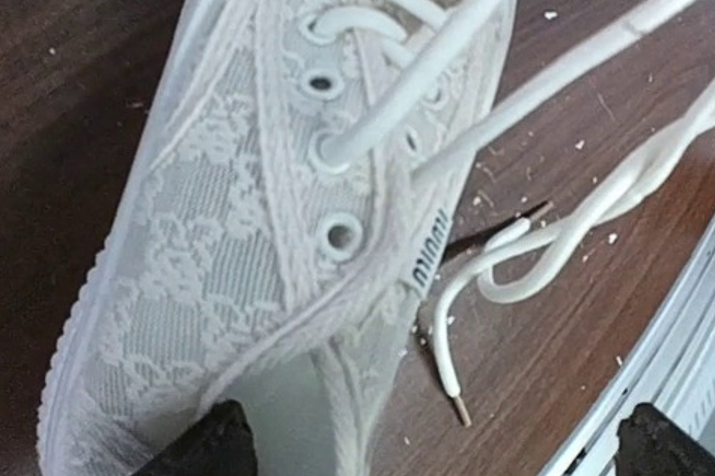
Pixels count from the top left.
**Forward distance along the tool axis, fingertips to the shoe near (319, 124) (cm)?**
around 2.5cm

**Left/right offset of the shoe near (319, 124) with respect to the end effector (cm)?**
2.2cm to the left

**Does the robot need to move its hand up or down, as its camera sees things, to point at the shoe near (319, 124)?**
up

